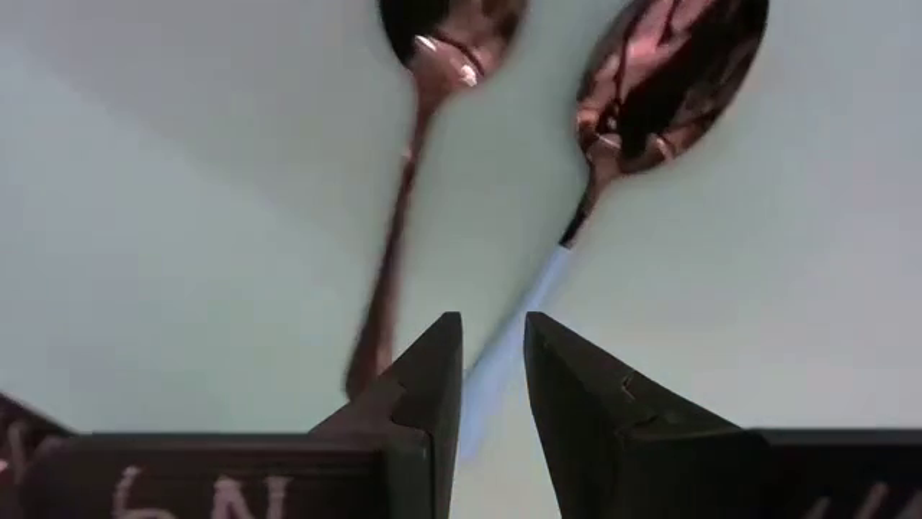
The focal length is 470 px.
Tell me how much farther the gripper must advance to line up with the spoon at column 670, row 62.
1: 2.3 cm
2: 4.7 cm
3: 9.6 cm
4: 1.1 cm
1
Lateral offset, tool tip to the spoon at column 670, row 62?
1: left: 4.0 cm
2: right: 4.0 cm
2
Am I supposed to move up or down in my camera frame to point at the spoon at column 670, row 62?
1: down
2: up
2
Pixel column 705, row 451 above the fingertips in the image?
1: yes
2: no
2
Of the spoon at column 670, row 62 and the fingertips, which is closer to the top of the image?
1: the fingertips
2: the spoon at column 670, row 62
2
